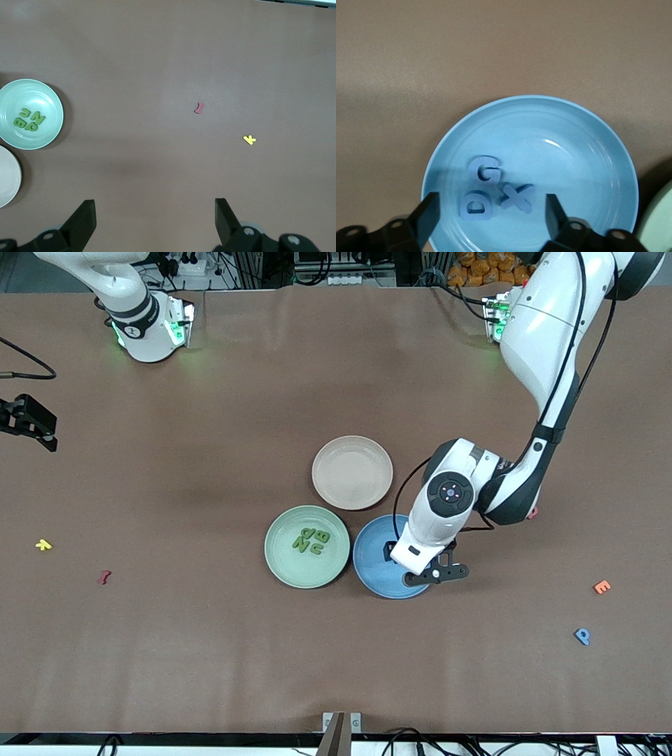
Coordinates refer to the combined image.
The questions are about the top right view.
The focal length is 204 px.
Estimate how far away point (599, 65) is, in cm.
19.8
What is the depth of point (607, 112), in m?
0.202
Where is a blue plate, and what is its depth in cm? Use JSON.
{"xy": [583, 173], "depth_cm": 20.2}
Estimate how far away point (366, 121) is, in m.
0.200
